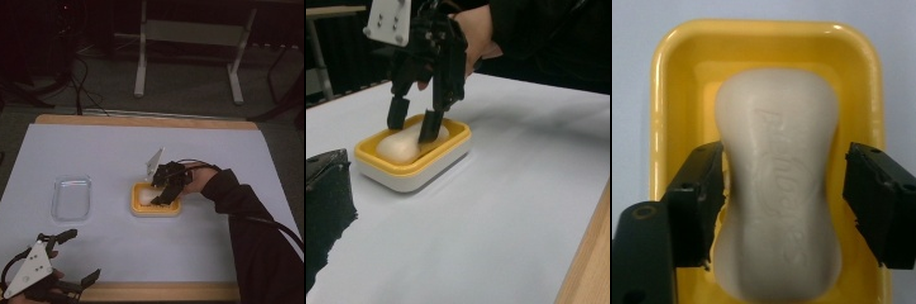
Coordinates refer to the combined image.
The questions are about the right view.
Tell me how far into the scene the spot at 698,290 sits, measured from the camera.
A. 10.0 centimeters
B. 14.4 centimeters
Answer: A
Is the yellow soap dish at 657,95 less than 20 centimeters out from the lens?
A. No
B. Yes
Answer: B
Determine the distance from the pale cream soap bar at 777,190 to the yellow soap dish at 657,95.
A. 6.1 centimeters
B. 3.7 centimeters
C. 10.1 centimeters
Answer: A
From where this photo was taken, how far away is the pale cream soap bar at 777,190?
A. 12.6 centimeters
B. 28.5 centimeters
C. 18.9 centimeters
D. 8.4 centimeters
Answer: D
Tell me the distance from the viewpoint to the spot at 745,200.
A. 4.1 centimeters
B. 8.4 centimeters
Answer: B
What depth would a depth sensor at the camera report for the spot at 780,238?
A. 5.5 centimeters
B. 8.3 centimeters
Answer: B
